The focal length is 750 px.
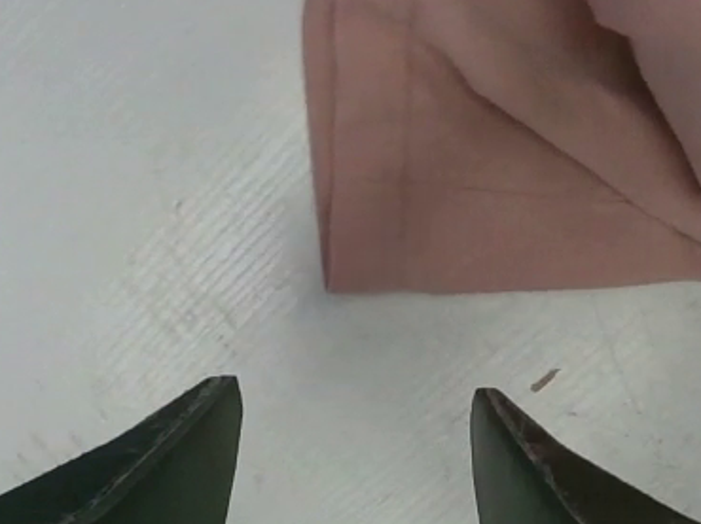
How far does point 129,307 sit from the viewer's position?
27.8 cm

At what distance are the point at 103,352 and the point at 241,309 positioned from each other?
0.055 m

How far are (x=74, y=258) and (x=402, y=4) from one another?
0.484ft

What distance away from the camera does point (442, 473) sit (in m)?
0.280

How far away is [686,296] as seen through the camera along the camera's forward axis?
0.888 feet

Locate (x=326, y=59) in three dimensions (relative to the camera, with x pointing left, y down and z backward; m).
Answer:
(0.008, -0.070, -0.268)

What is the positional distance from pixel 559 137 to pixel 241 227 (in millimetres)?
117

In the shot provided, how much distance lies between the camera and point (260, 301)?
0.276 meters

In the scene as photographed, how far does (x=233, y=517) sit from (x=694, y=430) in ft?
0.590

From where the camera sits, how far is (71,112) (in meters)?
0.273

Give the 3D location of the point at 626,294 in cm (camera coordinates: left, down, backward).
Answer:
(-10.2, 1.2, -27.1)

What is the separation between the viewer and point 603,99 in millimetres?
253

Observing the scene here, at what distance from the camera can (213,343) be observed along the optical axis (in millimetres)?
278

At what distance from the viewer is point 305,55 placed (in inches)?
10.54

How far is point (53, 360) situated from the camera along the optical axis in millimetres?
281

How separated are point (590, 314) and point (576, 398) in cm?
3.2

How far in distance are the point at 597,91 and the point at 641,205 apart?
4.3 cm

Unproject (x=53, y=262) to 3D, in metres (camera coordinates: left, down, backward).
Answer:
(0.109, 0.000, -0.277)
